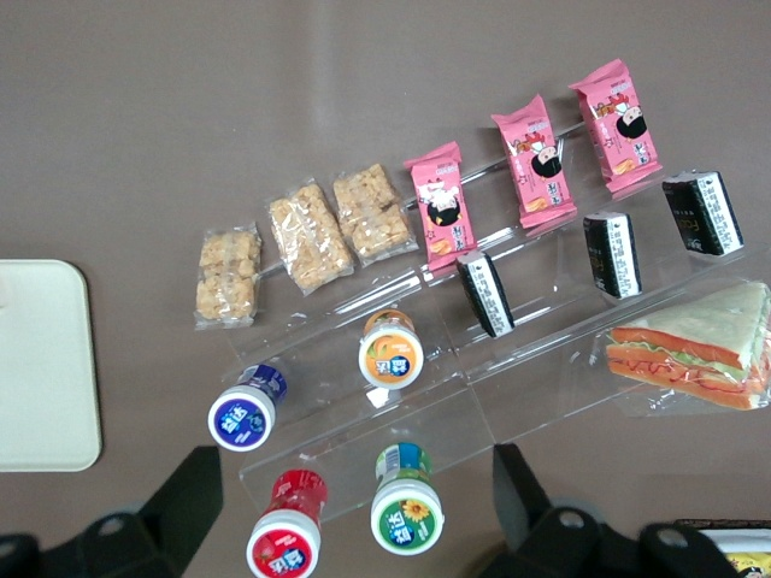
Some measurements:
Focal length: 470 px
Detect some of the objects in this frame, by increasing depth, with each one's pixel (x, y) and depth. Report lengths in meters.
wrapped sandwich: [716, 347], 0.318 m
black rectangular package: [700, 206], 0.405 m
black rectangular package: [610, 240], 0.406 m
black rectangular package: [482, 285], 0.412 m
pink snack packet: [608, 101], 0.462 m
pink snack packet: [543, 194], 0.475 m
pink snack packet: [448, 234], 0.480 m
clear plastic tray: [346, 329], 0.561 m
clear plastic tray: [552, 378], 0.574 m
white plastic board: [49, 414], 0.575 m

